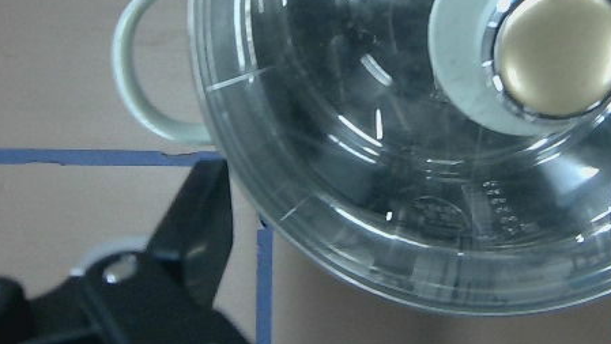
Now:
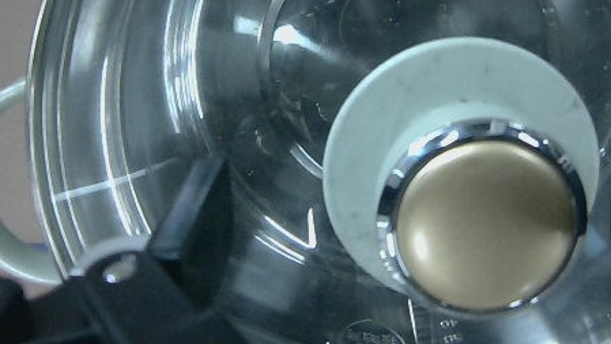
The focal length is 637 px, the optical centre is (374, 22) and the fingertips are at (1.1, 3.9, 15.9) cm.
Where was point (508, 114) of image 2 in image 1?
out of view
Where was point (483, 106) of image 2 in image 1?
out of view
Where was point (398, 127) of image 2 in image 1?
out of view
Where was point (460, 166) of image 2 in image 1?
[544, 5]
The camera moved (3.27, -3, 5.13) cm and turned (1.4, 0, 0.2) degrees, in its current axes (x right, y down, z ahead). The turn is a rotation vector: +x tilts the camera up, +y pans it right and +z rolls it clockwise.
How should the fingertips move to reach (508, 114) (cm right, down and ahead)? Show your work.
In image 1: out of view, so can't triangulate
Depth ≈ 14.5 cm
Right of the camera = (x - centre x) × depth / focal length = (508 - 374) × 14.5 / 637 = 3.1 cm
Down from the camera = (y - centre y) × depth / focal length = (114 - 22) × 14.5 / 637 = 2.1 cm
From the fingertips = (right, down, depth) - fingertips = (3.1, 2.1, 14.5) - (1.1, 3.9, 15.9) = (2.0, -1.8, -1.4) cm
Would closing now pinch that exact spot? no
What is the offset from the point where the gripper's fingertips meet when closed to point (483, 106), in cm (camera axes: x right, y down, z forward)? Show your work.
In image 1: out of view, so can't triangulate
Depth ≈ 14.5 cm
Right of the camera = (x - centre x) × depth / focal length = (483 - 374) × 14.5 / 637 = 2.5 cm
Down from the camera = (y - centre y) × depth / focal length = (106 - 22) × 14.5 / 637 = 1.9 cm
From the fingertips = (right, down, depth) - fingertips = (2.5, 1.9, 14.5) - (1.1, 3.9, 15.9) = (1.4, -2.0, -1.4) cm
Would closing now pinch that exact spot? no
